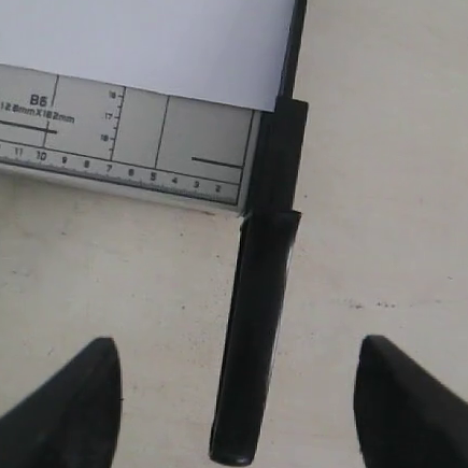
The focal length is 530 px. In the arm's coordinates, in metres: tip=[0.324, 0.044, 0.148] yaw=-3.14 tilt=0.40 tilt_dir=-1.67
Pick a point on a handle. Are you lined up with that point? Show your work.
Handle: at (254, 320)
Spot straight below the gripper: (220, 305)
Error right in the picture: about 0.010 m
Error up in the picture: about 0.003 m
Picture right, in the arm's axes = (cos(yaw), sin(yaw)) = (cos(-3.14), sin(-3.14)) = (-1.000, -0.002)
Picture up, in the arm's axes = (-sin(yaw), cos(yaw)) = (0.002, -1.000)
Move = error right * picture right + error up * picture up = 0.010 * (-1.000, -0.002) + 0.003 * (0.002, -1.000) = (-0.010, -0.003) m
New position = tip + move = (0.324, 0.044) + (-0.010, -0.003) = (0.314, 0.041) m
Length of the move = sqrt((-0.010)^2 + (-0.003)^2) = 0.010 m
Lined up (within 0.02 m)? 0.010 < 0.02, so yes
